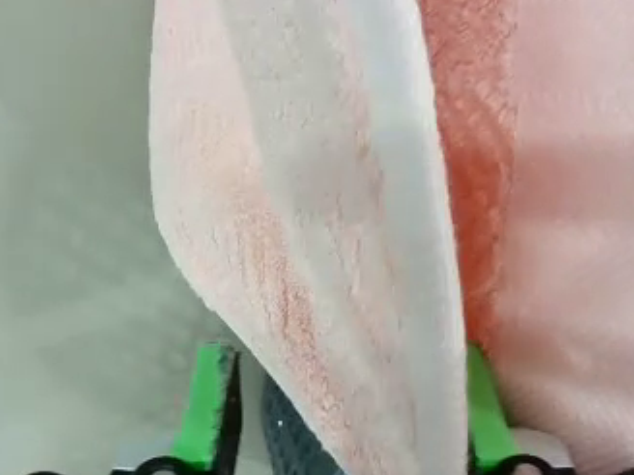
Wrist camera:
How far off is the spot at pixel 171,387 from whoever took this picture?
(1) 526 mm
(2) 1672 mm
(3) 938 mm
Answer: (1)
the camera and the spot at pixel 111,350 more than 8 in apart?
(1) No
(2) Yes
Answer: (2)
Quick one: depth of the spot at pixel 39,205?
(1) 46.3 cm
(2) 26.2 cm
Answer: (1)
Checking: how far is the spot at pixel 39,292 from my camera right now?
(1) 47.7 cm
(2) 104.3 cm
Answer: (1)
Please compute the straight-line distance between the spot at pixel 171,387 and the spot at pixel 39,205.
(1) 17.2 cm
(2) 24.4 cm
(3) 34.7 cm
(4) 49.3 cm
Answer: (1)
